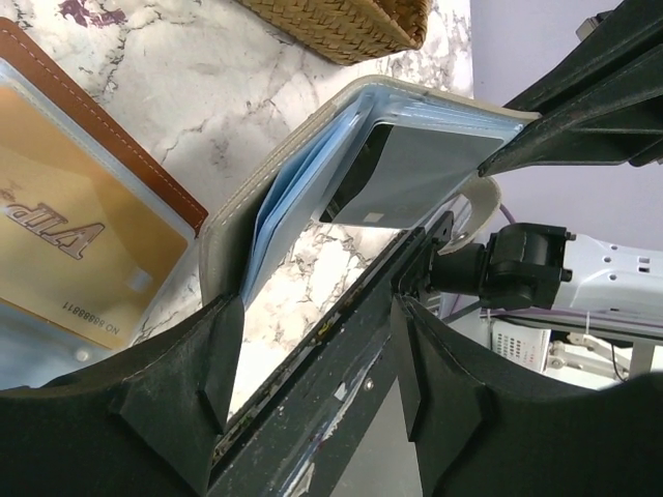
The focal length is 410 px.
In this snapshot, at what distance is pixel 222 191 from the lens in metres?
0.215

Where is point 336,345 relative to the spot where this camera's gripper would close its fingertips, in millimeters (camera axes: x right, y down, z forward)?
(8, 57, 187)

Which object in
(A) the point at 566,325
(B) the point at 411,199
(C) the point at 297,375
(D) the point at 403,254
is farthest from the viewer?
(A) the point at 566,325

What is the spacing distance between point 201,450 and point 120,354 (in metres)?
0.033

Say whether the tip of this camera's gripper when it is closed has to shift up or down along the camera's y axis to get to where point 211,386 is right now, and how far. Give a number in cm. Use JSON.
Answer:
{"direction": "down", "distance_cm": 1.7}

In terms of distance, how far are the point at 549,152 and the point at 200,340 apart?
0.164 m

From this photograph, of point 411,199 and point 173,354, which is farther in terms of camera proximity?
point 411,199

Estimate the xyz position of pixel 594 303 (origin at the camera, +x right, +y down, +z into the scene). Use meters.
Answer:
(0.255, 0.050, 0.396)

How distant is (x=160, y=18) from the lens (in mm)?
176

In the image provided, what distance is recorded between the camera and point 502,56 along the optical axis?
24.10 inches

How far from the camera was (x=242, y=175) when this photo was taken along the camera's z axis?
0.746 ft

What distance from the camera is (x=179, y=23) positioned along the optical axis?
185 mm

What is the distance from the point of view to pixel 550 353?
137.9 centimetres

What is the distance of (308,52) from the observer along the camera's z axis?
0.268 metres

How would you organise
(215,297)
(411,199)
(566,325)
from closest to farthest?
(215,297), (411,199), (566,325)

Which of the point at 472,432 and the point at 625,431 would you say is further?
the point at 472,432

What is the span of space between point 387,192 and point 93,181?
4.61 inches

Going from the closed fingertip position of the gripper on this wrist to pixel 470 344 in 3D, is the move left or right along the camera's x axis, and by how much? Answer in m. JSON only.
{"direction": "right", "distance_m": 0.039}

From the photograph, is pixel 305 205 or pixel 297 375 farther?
pixel 297 375

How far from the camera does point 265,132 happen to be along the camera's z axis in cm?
24.0

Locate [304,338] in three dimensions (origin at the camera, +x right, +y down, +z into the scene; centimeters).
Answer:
(-2.2, 6.1, 29.4)

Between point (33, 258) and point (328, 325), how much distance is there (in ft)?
0.720

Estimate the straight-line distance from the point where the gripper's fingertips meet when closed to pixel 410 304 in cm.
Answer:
3.6

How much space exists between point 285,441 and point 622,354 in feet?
2.902

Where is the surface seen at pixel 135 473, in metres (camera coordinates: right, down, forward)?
(-0.035, 0.038, 0.070)

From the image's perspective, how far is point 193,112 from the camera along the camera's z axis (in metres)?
0.196

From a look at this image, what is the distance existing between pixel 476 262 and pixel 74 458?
1.435ft
